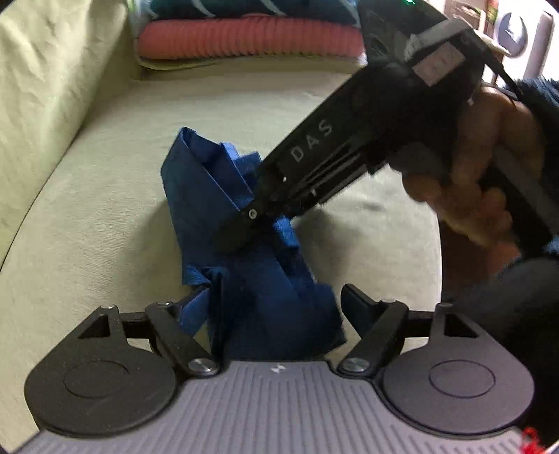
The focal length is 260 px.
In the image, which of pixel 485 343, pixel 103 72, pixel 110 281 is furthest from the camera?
pixel 103 72

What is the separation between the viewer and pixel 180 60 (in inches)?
17.63

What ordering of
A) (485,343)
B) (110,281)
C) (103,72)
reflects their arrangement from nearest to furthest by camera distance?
1. (485,343)
2. (110,281)
3. (103,72)

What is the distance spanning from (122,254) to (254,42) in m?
0.449

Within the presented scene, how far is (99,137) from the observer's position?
384 mm

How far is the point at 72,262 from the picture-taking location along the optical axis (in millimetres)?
245

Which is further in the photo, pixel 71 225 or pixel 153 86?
pixel 153 86

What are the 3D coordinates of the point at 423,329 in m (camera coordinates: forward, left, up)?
(0.088, -0.057, -0.041)

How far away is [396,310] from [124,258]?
26.1 centimetres

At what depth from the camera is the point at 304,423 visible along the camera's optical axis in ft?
0.133

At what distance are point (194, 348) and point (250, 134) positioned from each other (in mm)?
316

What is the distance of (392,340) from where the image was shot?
73mm

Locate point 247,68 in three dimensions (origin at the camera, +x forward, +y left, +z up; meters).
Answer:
(0.453, 0.071, 0.325)

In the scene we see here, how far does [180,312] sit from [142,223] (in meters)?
0.204

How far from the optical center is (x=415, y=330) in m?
0.090

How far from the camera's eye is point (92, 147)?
37.1 centimetres

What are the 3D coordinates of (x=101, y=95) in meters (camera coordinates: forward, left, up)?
(0.382, 0.369, 0.273)

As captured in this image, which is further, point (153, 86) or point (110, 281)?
point (153, 86)

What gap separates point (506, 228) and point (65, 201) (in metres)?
0.514

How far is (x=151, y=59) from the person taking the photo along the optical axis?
43.6cm

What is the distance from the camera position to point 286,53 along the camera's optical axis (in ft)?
1.426

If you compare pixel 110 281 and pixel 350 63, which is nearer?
pixel 110 281
